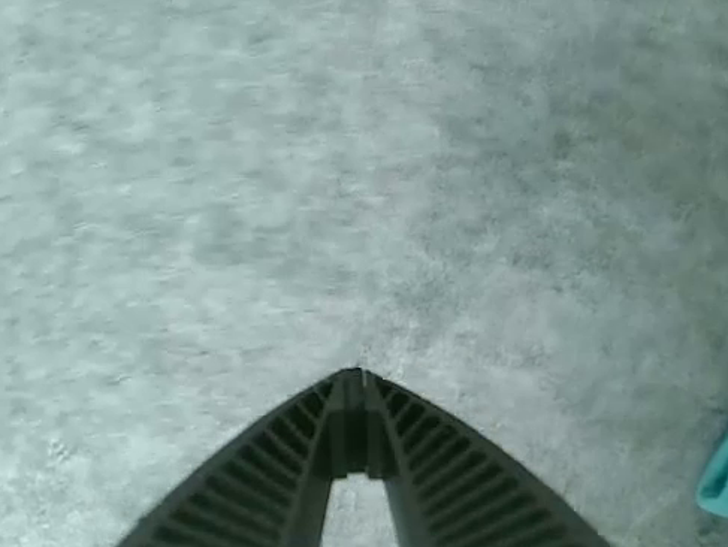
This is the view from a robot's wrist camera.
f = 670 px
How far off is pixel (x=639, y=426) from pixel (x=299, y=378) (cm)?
11.7
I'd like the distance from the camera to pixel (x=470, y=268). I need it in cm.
22.1
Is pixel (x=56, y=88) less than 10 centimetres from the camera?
no
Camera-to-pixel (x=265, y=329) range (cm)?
22.8
